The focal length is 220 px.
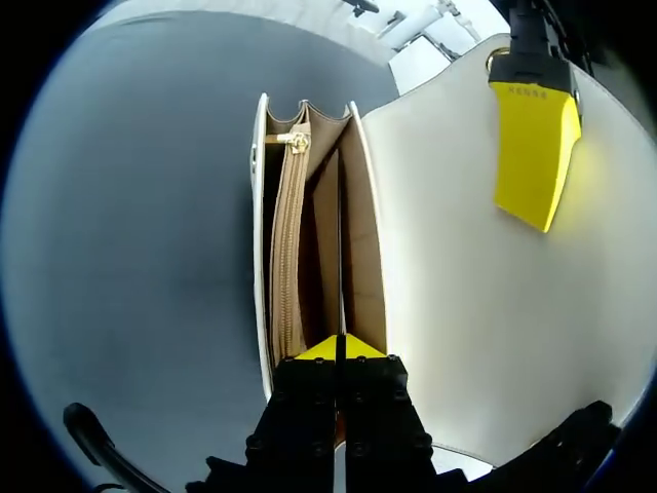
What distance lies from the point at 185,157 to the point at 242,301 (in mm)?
152

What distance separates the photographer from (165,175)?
5.71 inches

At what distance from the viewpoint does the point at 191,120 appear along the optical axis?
0.159m

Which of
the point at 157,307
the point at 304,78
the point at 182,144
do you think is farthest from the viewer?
the point at 304,78

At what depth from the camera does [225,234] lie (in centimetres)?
17.6

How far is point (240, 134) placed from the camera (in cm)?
19.2

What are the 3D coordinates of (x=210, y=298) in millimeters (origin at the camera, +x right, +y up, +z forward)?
(-111, -38, 161)

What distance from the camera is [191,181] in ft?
0.527

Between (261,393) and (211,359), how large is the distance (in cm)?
5.9

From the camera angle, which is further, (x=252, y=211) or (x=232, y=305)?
(x=252, y=211)

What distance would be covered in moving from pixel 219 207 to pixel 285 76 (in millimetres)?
229

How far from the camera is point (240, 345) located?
6.64 inches

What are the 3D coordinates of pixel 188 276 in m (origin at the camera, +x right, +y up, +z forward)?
(-0.129, -0.019, 0.152)

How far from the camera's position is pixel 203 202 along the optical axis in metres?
0.167

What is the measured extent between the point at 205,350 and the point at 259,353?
0.051 metres

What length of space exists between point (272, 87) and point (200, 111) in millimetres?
107

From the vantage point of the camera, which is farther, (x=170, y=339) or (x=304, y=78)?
(x=304, y=78)

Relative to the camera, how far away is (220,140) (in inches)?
7.03

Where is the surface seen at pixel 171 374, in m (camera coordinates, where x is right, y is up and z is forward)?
(-0.148, -0.105, 0.126)

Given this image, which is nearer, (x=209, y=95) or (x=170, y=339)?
(x=170, y=339)

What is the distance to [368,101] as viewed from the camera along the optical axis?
1.065 feet

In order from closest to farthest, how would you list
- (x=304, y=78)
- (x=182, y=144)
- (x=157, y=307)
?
(x=157, y=307) < (x=182, y=144) < (x=304, y=78)

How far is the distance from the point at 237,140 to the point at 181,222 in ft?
0.345
